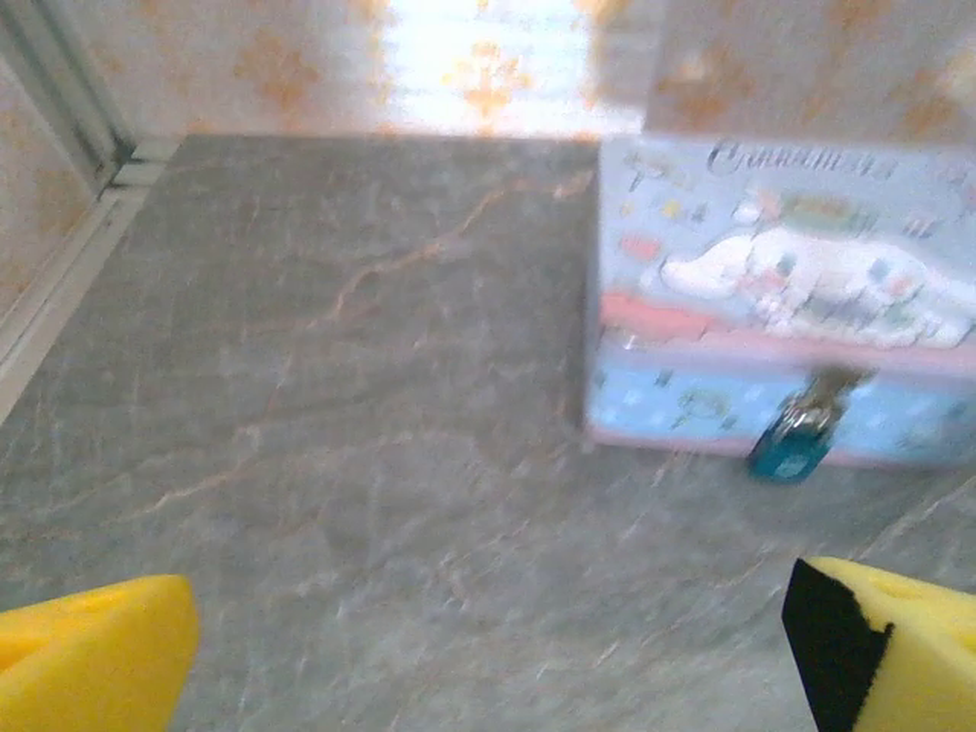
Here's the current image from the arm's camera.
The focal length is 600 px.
sideways move needed to align with the padlock?
Answer:
About 123mm right, I think.
How far ahead of the fingertips, in the direction they point, is the padlock?
Answer:
137mm in the pointing direction.
